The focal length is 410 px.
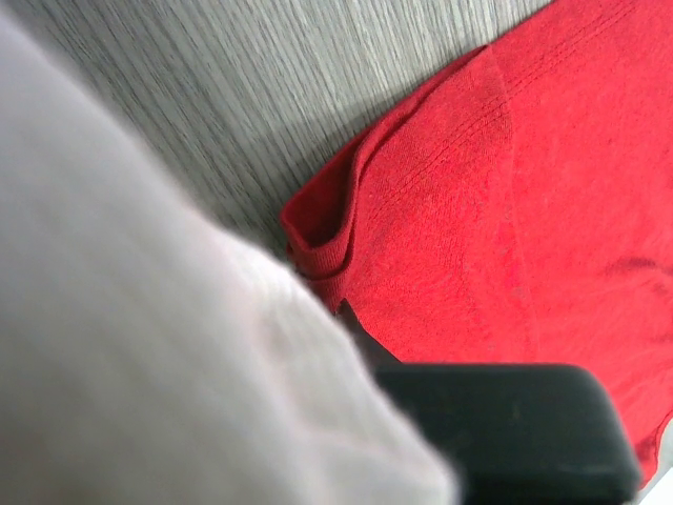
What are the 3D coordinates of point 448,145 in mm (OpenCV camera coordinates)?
(43, -42, 158)

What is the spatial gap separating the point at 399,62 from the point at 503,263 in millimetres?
113

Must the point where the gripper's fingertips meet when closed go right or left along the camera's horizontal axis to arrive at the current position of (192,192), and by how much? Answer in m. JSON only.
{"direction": "left", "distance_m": 0.039}

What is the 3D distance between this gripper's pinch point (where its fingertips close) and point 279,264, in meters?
0.023

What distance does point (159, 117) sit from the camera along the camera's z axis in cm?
10.9

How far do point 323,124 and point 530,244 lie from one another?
0.443 ft

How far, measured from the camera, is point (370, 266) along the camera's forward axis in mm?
159

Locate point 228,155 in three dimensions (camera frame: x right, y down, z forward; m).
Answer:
(-0.032, -0.029, 0.122)

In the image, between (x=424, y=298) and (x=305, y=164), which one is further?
(x=424, y=298)

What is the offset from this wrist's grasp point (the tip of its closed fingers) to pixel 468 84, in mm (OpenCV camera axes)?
(52, -82, 4)

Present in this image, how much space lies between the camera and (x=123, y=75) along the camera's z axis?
101 mm

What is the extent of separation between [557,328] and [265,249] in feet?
0.670

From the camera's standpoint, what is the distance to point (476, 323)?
0.208 m

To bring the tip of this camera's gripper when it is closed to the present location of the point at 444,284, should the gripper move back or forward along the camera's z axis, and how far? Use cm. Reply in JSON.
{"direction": "forward", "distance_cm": 3.4}

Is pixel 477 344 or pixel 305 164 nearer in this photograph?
pixel 305 164

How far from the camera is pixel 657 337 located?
1.167ft

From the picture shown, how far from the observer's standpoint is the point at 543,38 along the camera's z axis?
0.547ft

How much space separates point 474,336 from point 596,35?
149mm

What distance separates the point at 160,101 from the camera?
0.108 m

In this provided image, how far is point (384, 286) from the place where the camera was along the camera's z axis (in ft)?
0.547

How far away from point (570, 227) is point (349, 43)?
0.544 feet

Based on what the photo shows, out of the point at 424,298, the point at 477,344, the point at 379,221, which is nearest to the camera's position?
the point at 379,221

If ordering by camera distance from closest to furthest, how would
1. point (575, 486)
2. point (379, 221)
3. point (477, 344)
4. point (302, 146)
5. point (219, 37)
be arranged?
point (575, 486)
point (219, 37)
point (302, 146)
point (379, 221)
point (477, 344)

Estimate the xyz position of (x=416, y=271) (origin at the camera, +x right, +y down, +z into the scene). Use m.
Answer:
(0.033, 0.007, 0.173)

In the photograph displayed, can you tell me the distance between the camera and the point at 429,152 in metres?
0.155

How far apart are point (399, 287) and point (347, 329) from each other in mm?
67

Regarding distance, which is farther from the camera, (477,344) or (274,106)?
(477,344)
